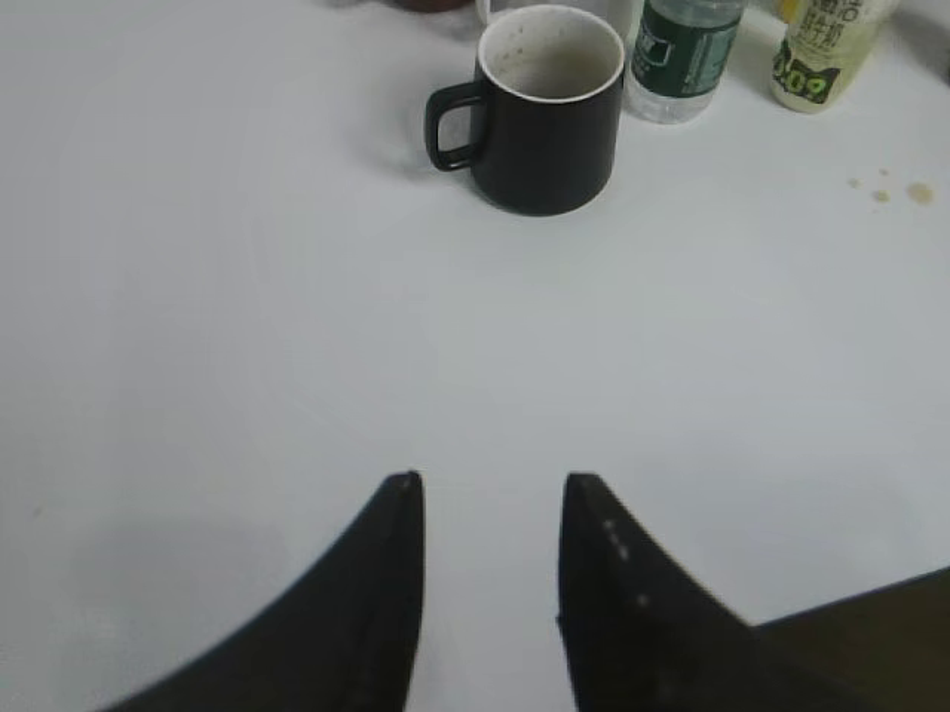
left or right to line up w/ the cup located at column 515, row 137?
Confirmed: right.
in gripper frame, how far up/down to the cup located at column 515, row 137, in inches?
The gripper's vertical error to the cup located at column 515, row 137, expressed in its own frame, is 1.2 inches up.
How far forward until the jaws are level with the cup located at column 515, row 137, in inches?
That'd be 12.4 inches.
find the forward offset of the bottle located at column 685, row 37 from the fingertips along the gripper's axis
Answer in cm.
Around 36.6 centimetres to go.
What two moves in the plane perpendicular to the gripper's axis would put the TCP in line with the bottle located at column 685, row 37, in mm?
Move the gripper 118 millimetres right and 82 millimetres up.
